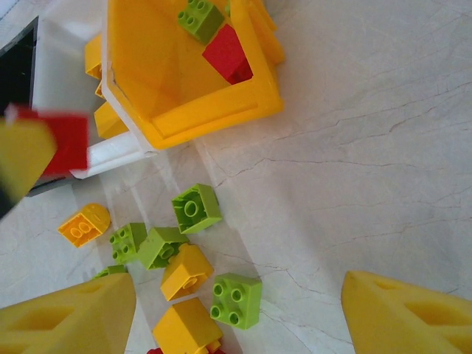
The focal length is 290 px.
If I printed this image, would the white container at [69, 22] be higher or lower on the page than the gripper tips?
In the image, the white container at [69, 22] appears higher than the gripper tips.

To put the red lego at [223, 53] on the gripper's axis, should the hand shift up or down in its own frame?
Move the gripper up.

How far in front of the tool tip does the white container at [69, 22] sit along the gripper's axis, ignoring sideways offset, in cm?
About 29.0 centimetres, forward only.

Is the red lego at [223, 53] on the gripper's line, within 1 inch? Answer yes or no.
no

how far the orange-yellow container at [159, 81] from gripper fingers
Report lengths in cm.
Close to 23.6 centimetres.

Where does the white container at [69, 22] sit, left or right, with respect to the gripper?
That's left.

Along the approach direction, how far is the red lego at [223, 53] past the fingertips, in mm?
Estimated 179 millimetres.

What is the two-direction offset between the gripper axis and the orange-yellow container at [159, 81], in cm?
You'd move 7.3 centimetres left and 3.3 centimetres up.

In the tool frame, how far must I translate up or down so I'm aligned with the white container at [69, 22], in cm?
Move the gripper 8.7 centimetres up.

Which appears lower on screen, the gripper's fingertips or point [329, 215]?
In the picture, the gripper's fingertips appear lower than point [329, 215].

